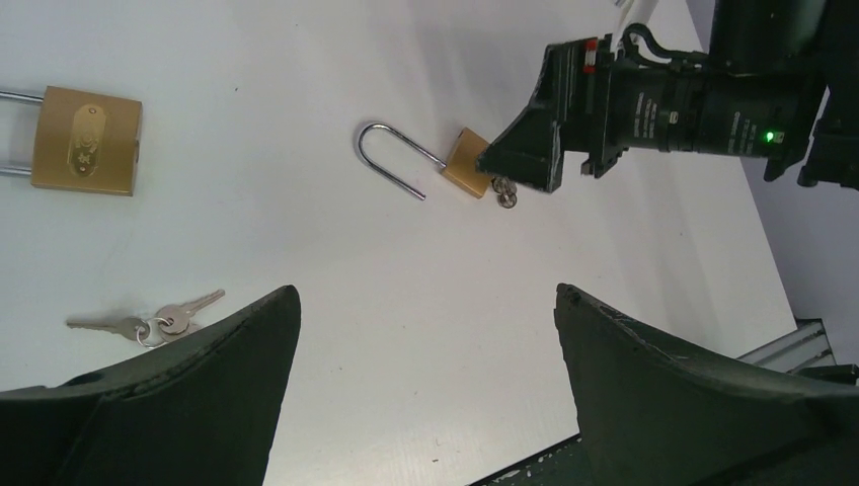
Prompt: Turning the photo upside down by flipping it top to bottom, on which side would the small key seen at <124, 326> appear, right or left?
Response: left

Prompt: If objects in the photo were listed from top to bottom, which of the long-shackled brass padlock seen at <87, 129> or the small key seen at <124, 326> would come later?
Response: the small key

